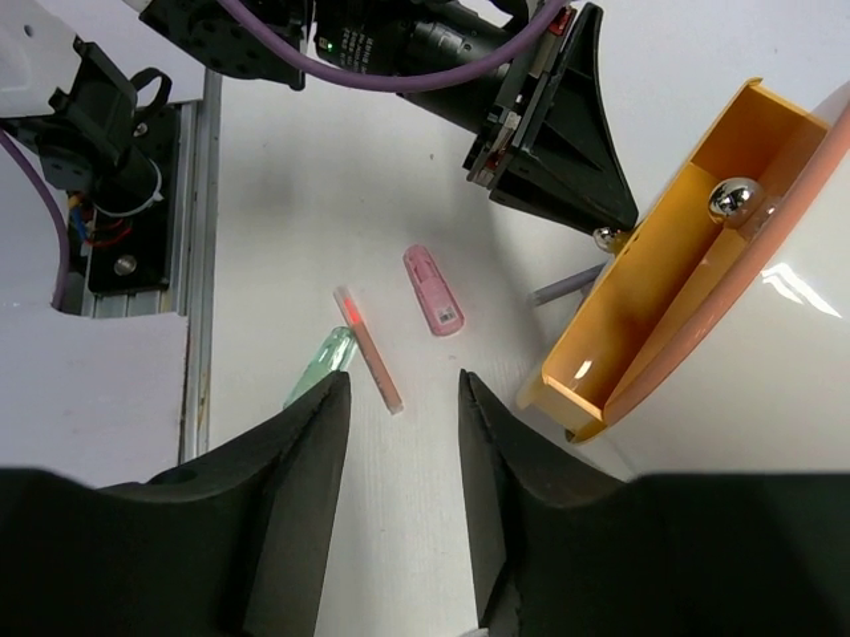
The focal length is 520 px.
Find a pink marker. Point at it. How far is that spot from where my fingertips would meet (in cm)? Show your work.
Where the fingertips would meet: at (403, 384), depth ≈ 14.9 cm
Pink marker: at (444, 315), depth ≈ 43.0 cm
Ahead = object depth − fingertip depth = 43.0 − 14.9 = 28.1 cm
Right of the fingertips ≈ 2.2 cm
Down from the fingertips ≈ -2.6 cm
Total distance = √(ahead² + right² + down²) = √(28.1² + 2.2² + (-2.6)²) = 28.3 cm
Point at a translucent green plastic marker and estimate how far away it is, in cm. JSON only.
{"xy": [338, 351], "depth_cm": 43.5}
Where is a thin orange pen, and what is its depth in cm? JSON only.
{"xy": [349, 311], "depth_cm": 44.5}
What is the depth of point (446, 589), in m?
0.373
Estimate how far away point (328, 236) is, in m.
0.475
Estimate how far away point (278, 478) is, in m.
0.077
